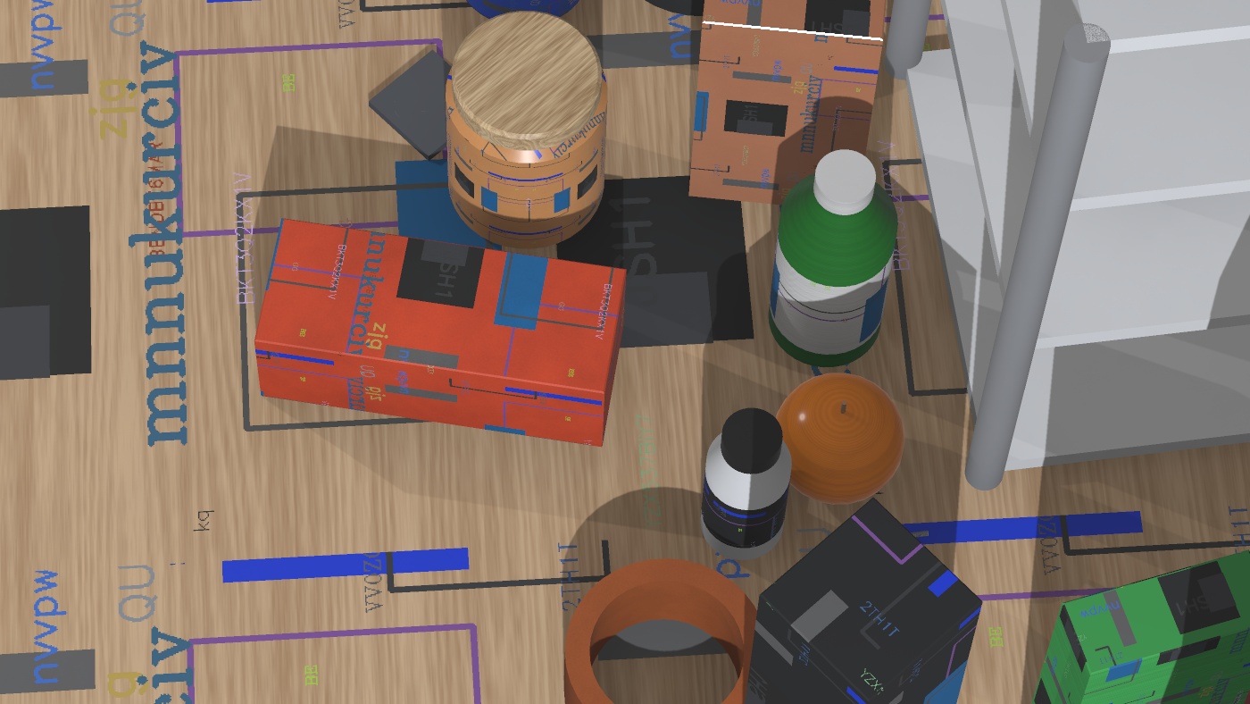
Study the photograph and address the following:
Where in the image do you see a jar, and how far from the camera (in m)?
(526, 129), 2.035 m

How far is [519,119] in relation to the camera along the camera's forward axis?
2038 mm

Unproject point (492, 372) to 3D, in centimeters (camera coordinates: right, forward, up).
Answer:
(-6.7, 203.2, -1.1)

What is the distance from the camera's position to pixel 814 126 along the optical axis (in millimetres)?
2076

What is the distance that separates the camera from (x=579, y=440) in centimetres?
208.1

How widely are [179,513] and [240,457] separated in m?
0.044

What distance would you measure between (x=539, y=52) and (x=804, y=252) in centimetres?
17.3

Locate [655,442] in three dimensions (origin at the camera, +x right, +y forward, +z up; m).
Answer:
(0.016, 2.087, -0.047)

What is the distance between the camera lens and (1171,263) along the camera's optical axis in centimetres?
197.3

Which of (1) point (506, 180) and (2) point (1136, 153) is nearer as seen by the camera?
(2) point (1136, 153)

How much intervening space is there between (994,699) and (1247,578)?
21.2 cm

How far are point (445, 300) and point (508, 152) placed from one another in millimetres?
82

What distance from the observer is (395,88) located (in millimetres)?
2173

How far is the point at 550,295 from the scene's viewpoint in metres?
2.053

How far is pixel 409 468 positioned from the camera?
2076mm

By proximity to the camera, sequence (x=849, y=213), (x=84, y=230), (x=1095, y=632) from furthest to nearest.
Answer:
(x=84, y=230) > (x=849, y=213) > (x=1095, y=632)

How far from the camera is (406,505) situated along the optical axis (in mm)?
2067

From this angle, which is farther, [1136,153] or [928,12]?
[928,12]

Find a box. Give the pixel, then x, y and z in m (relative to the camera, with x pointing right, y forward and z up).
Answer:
(440,331), at (-0.093, 2.042, 0.010)
